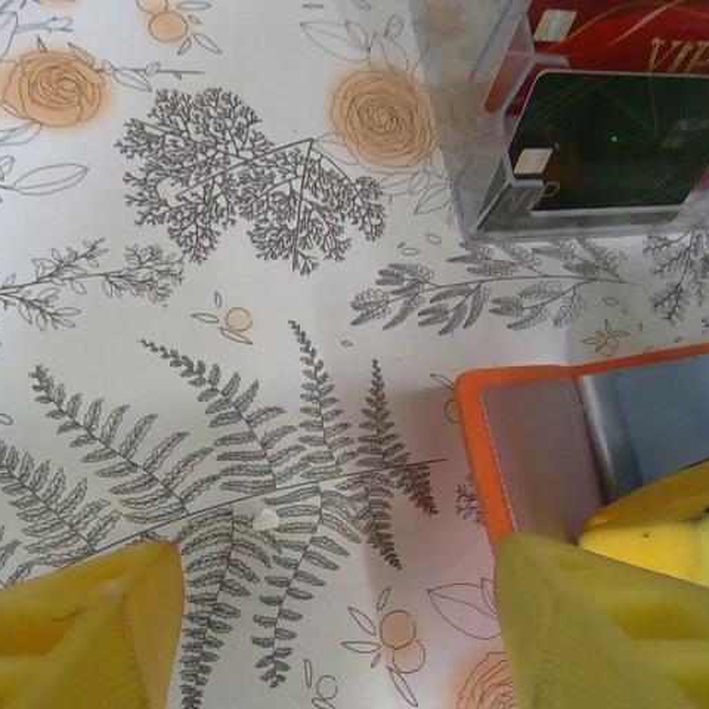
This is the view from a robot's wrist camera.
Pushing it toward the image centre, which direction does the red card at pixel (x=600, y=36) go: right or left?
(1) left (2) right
1
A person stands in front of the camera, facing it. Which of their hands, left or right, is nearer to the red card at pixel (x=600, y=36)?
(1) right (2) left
2
